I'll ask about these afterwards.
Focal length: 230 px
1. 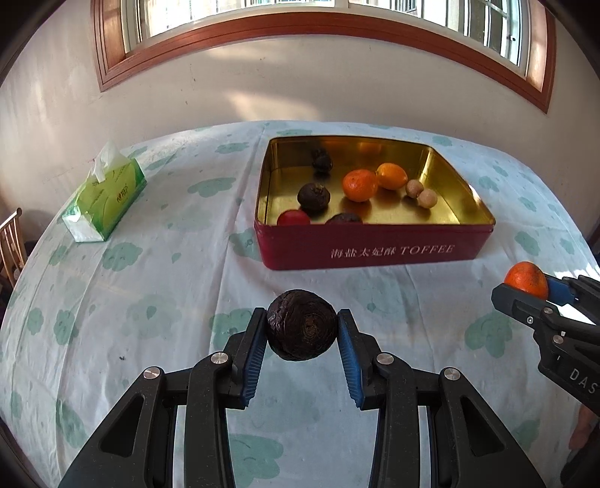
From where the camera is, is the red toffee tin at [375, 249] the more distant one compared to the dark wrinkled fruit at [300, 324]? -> Yes
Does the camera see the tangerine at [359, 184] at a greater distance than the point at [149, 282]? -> Yes
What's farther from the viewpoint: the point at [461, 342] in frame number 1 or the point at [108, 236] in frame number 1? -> point at [108, 236] in frame number 1
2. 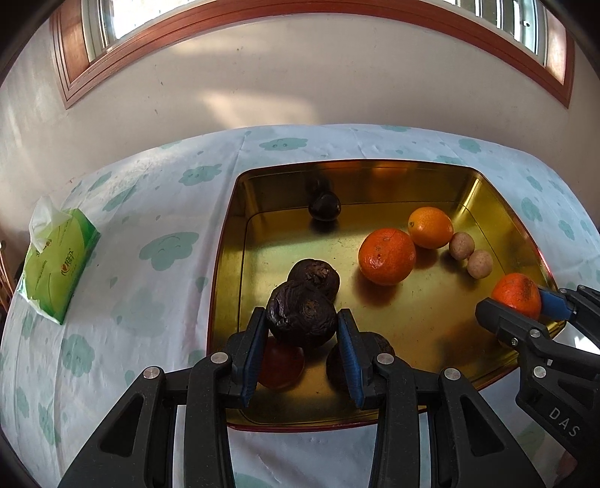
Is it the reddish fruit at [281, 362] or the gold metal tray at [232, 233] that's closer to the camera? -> reddish fruit
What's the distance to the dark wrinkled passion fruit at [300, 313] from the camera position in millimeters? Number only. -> 107
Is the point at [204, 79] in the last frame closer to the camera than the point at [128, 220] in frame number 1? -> No
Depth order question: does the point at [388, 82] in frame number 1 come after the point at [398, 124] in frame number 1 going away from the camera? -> No
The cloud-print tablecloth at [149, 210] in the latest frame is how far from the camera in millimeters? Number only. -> 238
